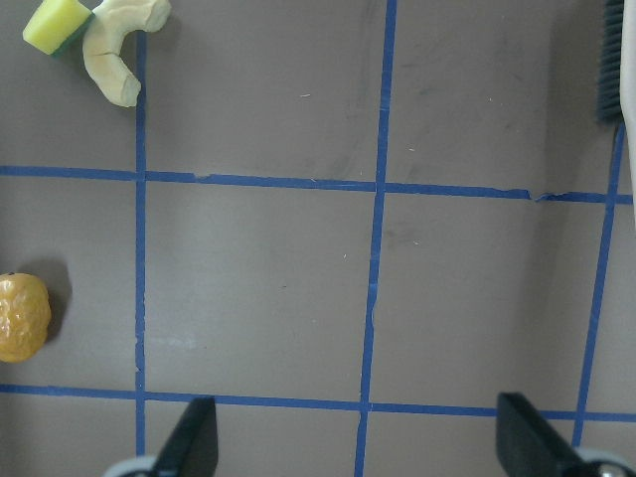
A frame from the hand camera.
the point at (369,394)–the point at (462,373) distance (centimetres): 10.4
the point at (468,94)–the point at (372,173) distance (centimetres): 12.2
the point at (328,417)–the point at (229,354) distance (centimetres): 13.0
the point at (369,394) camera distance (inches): 19.8
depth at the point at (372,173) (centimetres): 46.8
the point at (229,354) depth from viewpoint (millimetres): 496
